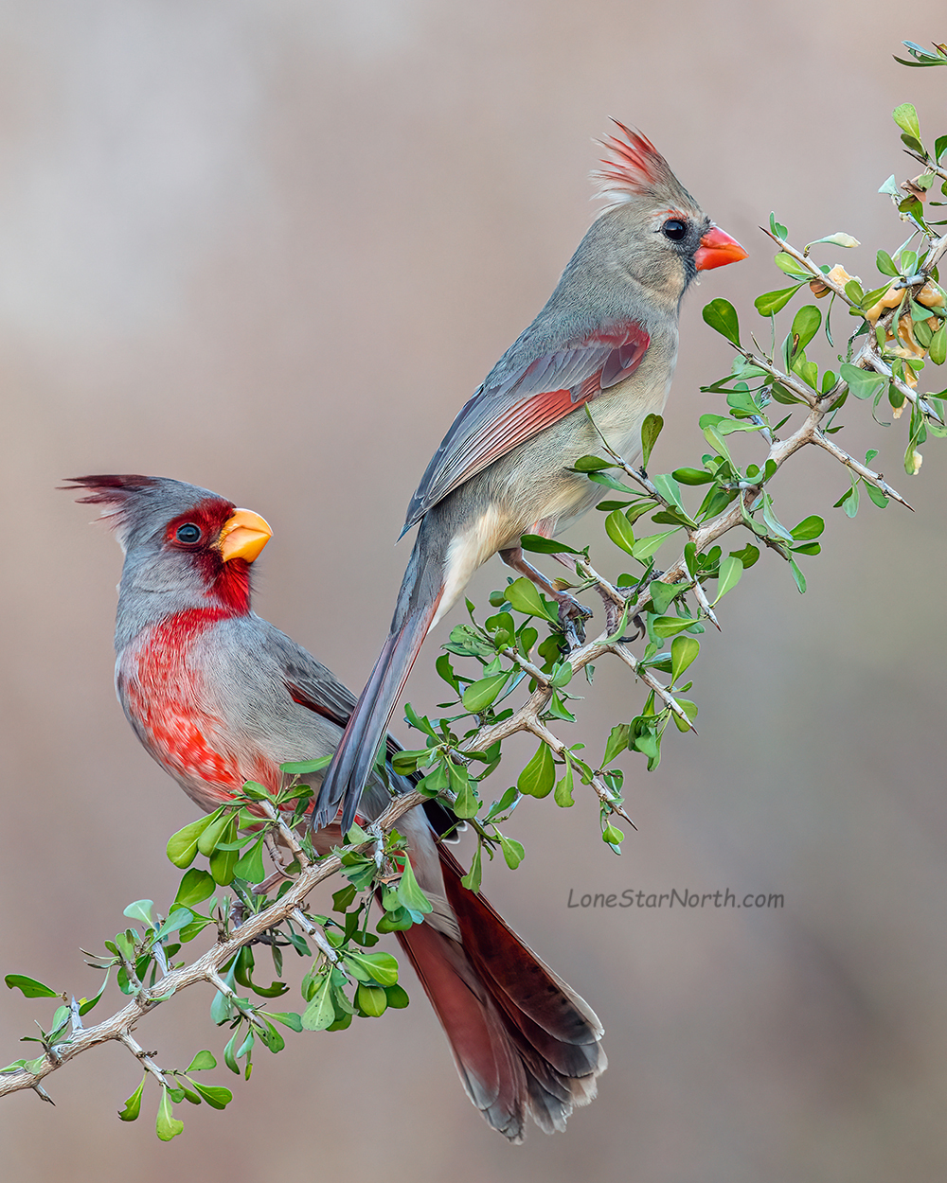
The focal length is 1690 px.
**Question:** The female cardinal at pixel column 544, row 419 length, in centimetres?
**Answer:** about 21.0 cm

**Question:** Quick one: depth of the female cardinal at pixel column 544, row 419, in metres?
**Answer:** about 0.475 m

